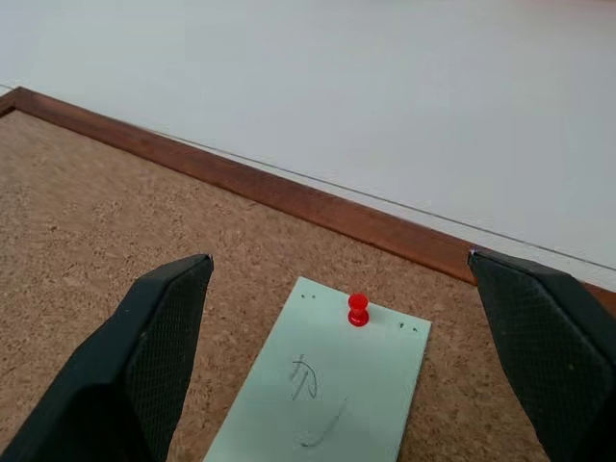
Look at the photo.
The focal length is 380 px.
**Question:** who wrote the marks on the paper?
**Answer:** can't tell from the photo

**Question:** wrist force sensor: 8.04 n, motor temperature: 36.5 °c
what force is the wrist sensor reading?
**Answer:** the wrist force sensor reads 8.04 n.

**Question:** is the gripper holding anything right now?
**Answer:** no, nothing between its fingers

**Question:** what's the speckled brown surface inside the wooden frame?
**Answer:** it looks like a cork board.

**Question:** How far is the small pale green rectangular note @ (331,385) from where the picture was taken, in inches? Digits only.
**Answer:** 4.8

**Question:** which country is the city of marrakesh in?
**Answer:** marrakesh is in morocco.

